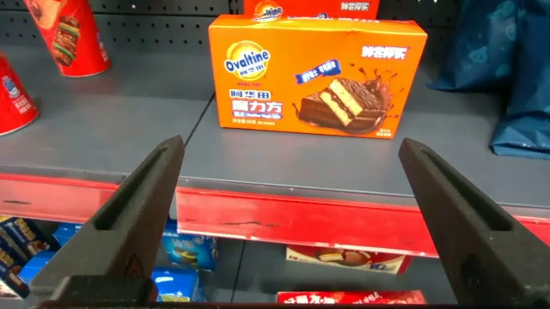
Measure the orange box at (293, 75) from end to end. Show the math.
True size ≈ 16.5 cm
Opposite edges: (214, 73), (412, 80)
Size in the image = √((412 - 214)² + (80 - 73)²) = 198 px
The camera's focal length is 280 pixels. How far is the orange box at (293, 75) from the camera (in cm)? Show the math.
Distance from the camera = focal length · true size / size in the image = 280 · 16.5 / 198 = 23.3 cm
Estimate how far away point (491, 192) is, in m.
0.221
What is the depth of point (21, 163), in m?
0.241
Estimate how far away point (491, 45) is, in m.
0.309
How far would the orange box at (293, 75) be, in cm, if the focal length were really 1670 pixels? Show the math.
Distance from the camera = focal length · true size / size in the image = 1670 · 16.5 / 198 = 139.2 cm
